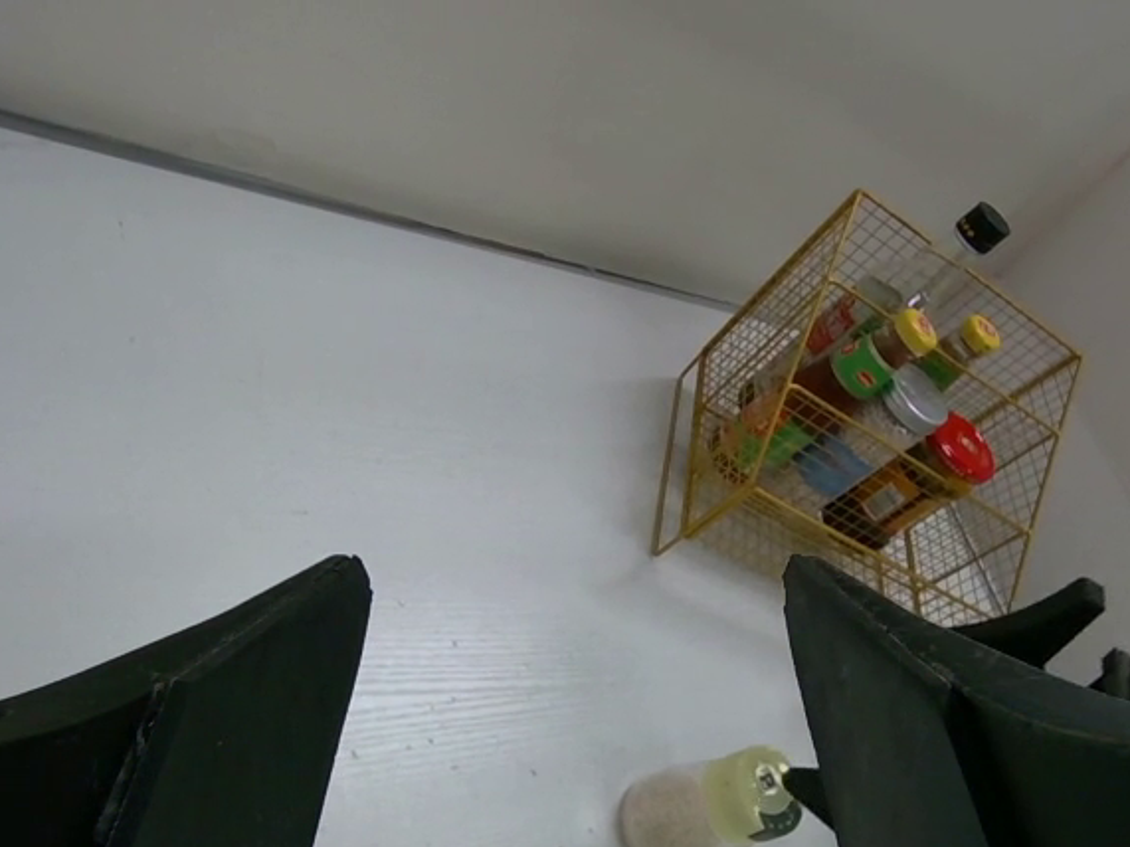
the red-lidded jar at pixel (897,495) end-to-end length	0.13 m
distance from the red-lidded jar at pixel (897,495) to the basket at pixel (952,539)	0.28 m
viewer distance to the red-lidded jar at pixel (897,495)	0.62 m
